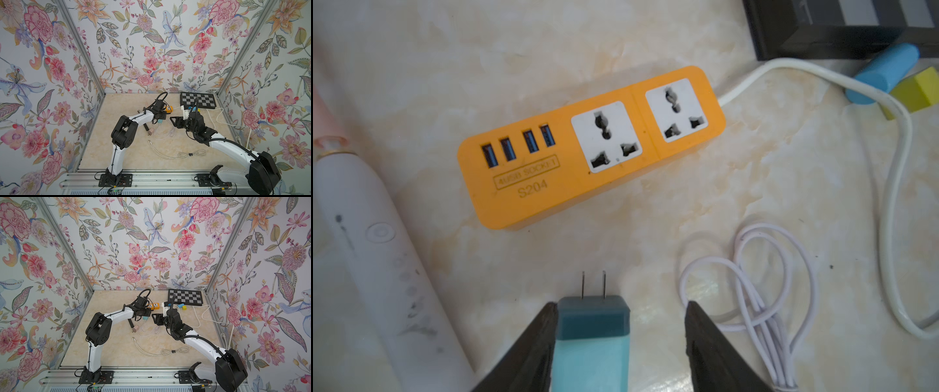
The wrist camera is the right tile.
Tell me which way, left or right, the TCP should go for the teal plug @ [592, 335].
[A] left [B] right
A
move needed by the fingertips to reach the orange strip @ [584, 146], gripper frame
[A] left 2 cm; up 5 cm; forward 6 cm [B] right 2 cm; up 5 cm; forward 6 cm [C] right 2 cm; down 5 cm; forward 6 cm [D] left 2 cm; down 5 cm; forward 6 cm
A
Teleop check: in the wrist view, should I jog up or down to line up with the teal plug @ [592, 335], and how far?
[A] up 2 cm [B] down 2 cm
B
